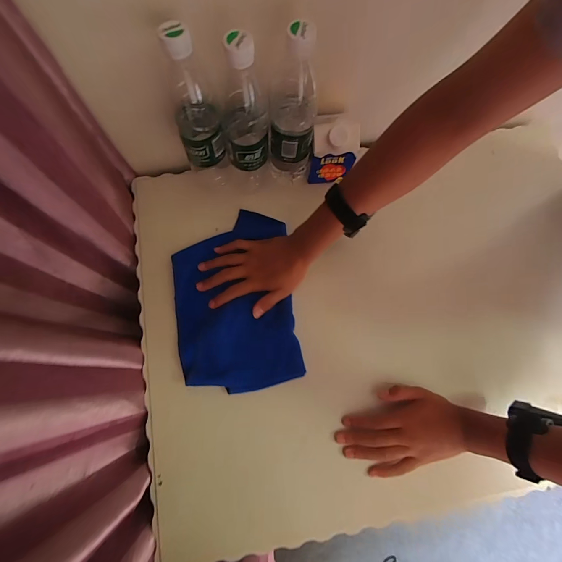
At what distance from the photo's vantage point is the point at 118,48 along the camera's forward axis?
0.358 meters

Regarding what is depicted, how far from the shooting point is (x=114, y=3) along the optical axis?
31.5 cm

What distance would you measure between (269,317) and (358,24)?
38.0 centimetres

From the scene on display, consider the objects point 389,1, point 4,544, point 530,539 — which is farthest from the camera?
point 530,539

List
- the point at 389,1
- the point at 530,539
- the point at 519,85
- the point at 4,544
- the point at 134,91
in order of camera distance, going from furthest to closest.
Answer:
1. the point at 530,539
2. the point at 134,91
3. the point at 389,1
4. the point at 519,85
5. the point at 4,544

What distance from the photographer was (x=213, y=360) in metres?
0.409

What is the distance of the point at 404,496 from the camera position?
1.269 ft

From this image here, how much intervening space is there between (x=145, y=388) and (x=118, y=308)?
188 mm

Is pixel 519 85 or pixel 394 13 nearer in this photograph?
pixel 519 85

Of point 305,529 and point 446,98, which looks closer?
point 446,98

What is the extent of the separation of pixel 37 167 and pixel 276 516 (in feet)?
1.617

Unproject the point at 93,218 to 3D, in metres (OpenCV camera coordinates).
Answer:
(-0.243, -0.079, 0.376)

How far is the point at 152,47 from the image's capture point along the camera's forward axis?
36.0 centimetres

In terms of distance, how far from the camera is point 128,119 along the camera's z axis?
1.446 ft

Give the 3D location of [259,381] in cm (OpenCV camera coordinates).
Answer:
(-3.2, 14.8, 41.1)

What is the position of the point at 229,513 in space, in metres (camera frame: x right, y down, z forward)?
(-0.069, 0.315, 0.371)

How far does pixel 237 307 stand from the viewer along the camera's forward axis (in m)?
0.440

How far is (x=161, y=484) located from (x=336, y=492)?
0.246 meters

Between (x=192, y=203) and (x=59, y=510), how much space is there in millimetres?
425

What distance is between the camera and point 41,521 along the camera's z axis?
20.5 centimetres

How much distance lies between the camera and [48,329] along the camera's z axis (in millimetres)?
325

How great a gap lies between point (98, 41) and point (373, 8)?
31.7 centimetres

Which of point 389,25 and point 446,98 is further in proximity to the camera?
point 389,25
